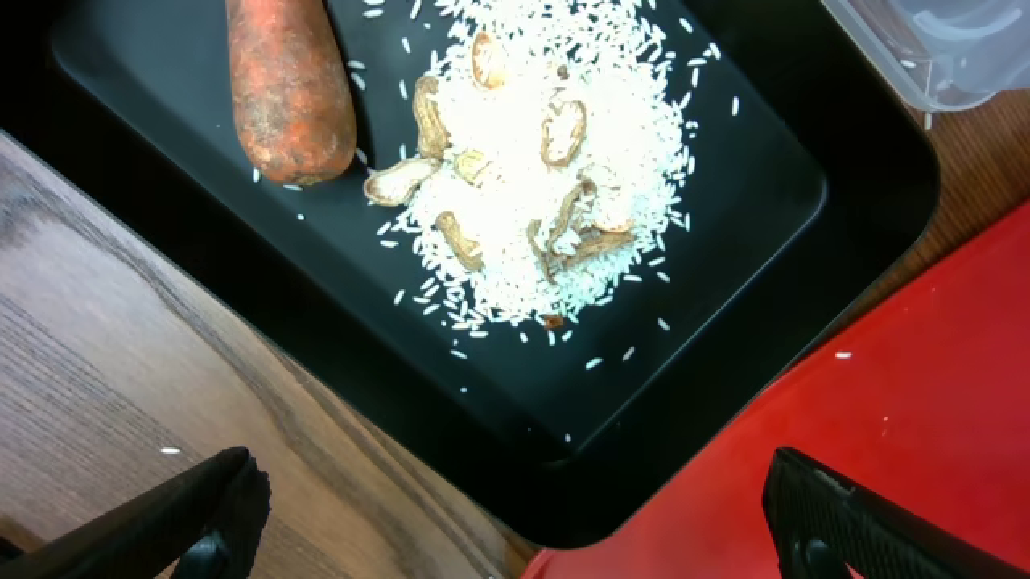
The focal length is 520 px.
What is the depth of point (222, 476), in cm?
8.3
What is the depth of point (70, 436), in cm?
20.4
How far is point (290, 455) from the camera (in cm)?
21.3
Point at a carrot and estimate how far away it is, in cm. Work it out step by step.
Location: (292, 87)
Edges: (232, 95), (349, 86)
Size in pixels = sqrt((349 - 232)**2 + (95 - 86)**2) = 117 px
True size ~ 3.3 cm
Depth = focal length * true size / size in pixels = 520 * 3.3 / 117 = 14.7 cm
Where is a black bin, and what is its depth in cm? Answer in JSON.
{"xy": [757, 211], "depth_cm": 20.2}
